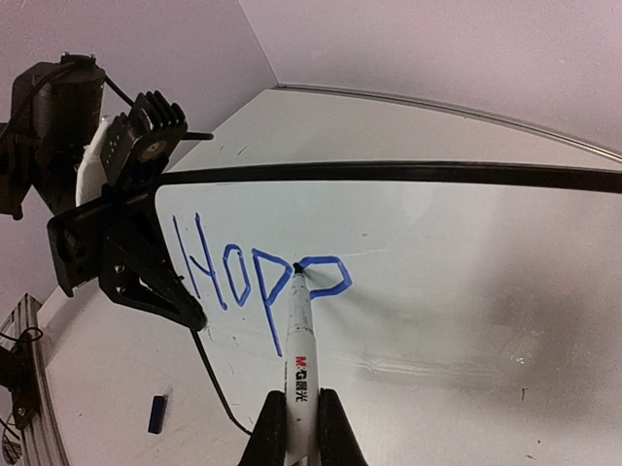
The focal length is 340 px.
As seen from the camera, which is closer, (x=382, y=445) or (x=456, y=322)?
(x=456, y=322)

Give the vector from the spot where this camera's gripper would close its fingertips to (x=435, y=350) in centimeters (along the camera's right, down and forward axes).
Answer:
(4.8, -0.7, 2.2)

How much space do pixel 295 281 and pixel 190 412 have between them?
254 mm

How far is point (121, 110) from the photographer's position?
54.9 cm

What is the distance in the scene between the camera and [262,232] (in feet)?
0.444

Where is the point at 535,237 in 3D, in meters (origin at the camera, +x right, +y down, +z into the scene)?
(0.067, 0.001, 0.081)

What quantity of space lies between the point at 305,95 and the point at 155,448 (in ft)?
2.095

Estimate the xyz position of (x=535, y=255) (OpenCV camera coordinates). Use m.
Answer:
(0.069, 0.006, 0.083)

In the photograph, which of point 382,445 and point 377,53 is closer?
point 382,445

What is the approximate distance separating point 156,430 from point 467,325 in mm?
325

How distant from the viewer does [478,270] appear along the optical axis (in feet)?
0.310

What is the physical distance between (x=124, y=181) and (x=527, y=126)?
0.485 meters

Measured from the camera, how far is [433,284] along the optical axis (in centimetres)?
10.5

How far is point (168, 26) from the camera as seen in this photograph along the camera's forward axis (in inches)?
21.27

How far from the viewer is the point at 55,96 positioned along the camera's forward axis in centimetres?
16.8

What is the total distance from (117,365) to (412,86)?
61.4 cm

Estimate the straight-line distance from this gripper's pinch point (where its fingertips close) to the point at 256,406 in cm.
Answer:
13.7

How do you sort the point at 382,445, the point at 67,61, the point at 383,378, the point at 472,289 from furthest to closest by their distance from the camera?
the point at 67,61
the point at 382,445
the point at 383,378
the point at 472,289

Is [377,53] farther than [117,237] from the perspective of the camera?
Yes

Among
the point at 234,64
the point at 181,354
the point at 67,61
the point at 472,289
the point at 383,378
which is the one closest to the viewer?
the point at 472,289

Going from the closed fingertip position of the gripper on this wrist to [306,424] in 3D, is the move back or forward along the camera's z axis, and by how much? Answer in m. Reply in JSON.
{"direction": "back", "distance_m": 0.017}

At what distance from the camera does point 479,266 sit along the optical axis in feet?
0.308

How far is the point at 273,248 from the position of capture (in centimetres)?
13.6

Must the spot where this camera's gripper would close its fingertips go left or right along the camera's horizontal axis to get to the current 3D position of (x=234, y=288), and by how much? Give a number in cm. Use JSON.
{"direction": "left", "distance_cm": 3.6}

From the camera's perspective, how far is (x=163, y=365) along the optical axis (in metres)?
0.340

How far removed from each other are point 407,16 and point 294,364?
19.81 inches

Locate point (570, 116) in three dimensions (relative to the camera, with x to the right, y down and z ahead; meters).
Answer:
(0.360, -0.160, 0.334)
